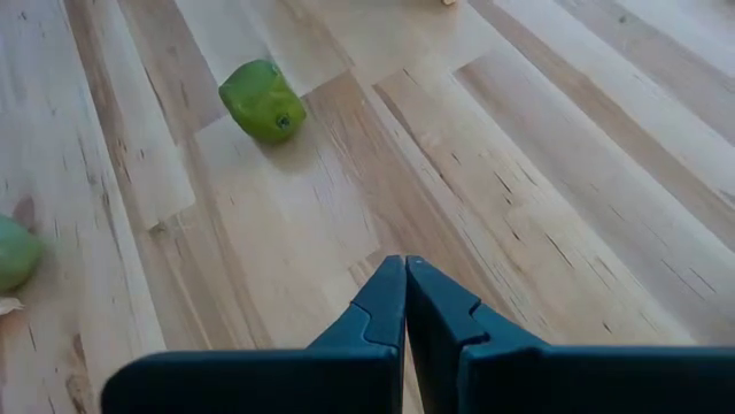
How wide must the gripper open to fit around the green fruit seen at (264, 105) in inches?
1.4
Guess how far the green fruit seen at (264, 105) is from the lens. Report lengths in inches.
8.0
